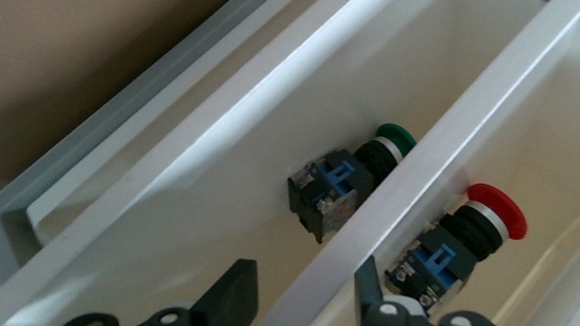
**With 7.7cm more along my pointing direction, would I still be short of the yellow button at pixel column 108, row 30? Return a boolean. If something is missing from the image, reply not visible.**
not visible

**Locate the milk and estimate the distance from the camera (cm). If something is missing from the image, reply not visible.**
not visible

**Find the green-capped button and give the pixel. If something is missing from the image, reply not visible.**
column 357, row 176

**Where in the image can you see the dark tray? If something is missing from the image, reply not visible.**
not visible

